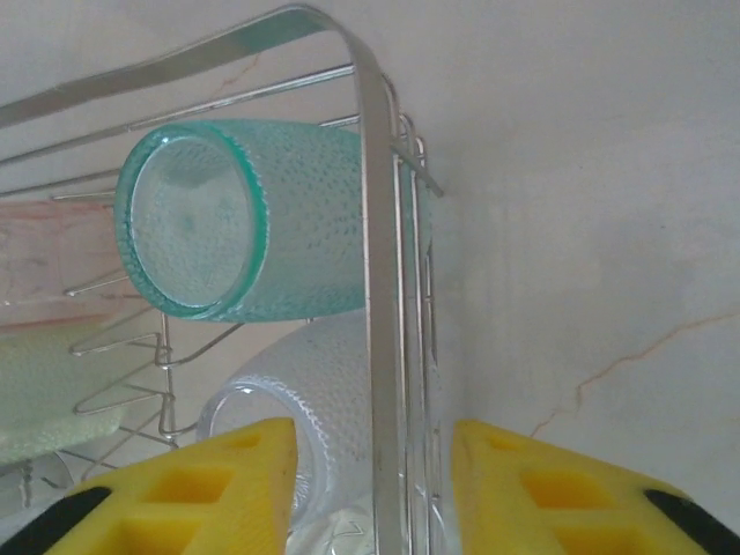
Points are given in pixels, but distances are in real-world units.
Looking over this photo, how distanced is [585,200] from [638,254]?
1.18 inches

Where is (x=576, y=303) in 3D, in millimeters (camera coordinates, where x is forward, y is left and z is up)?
(192, -88, -11)

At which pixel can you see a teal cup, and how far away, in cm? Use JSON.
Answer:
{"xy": [254, 220], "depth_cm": 11.3}

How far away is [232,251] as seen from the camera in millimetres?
120

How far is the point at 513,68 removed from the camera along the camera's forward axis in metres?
0.20

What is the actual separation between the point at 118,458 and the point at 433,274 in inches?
11.91

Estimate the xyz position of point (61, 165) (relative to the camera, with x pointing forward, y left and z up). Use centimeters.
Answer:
(36.8, 25.0, 9.1)

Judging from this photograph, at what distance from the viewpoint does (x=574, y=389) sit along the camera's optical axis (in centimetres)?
19.4

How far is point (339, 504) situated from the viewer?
0.14 metres

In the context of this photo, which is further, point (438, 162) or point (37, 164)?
point (37, 164)

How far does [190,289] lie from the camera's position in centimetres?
12.7

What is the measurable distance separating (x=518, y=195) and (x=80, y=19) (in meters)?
0.36

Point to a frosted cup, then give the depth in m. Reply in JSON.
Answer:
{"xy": [301, 405], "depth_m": 0.137}

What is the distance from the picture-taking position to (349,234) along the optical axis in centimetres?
13.8

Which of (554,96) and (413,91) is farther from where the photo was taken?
(413,91)

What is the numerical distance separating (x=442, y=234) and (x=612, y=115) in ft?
0.28

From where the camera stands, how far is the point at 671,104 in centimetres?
17.2

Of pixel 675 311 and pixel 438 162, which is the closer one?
pixel 675 311

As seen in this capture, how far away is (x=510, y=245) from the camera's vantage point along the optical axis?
0.667 ft
